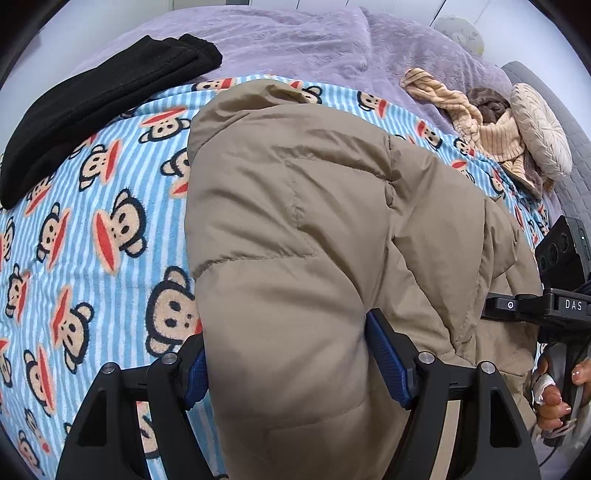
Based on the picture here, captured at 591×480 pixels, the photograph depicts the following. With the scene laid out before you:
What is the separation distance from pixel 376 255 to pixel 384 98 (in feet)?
1.61

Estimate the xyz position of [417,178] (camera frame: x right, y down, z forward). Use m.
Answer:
(0.075, -0.046, 0.125)

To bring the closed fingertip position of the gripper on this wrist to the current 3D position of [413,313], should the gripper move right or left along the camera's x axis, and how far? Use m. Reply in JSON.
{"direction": "right", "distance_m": 0.063}

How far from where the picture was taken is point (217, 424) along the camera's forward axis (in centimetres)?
8.5

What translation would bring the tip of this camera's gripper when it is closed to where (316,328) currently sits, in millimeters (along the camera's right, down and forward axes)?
(8, -3, -39)

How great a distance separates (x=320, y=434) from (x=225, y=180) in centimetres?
13.1

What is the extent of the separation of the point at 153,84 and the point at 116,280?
305 mm

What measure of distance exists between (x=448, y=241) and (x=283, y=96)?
14.8 cm

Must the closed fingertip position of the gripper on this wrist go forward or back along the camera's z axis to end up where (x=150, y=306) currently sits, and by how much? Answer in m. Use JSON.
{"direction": "forward", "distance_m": 0.037}

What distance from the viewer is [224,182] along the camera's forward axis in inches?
4.24

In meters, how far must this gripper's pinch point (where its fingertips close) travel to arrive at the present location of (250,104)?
0.14

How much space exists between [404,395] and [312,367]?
0.04m

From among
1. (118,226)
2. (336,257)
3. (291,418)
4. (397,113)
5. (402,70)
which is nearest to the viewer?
(291,418)

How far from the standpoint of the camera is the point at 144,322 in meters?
0.16

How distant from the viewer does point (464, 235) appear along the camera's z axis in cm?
11.3

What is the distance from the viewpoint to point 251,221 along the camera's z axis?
0.10 m

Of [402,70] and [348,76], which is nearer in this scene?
[348,76]

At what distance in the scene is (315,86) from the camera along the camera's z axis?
12.61 inches

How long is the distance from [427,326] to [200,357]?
0.12 meters

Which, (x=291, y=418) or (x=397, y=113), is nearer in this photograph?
(x=291, y=418)

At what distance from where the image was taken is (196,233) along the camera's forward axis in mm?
109

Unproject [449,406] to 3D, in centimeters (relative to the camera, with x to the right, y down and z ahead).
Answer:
(7.9, 8.0, 7.8)

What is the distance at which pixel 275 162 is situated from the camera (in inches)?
4.44

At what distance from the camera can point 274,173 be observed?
0.11 meters

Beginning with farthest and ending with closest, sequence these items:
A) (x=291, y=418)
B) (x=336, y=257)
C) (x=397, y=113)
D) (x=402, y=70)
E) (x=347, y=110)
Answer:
(x=402, y=70) → (x=397, y=113) → (x=347, y=110) → (x=336, y=257) → (x=291, y=418)

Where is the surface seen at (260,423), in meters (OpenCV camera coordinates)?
(-0.017, 0.075, 0.079)

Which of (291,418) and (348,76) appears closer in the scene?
(291,418)
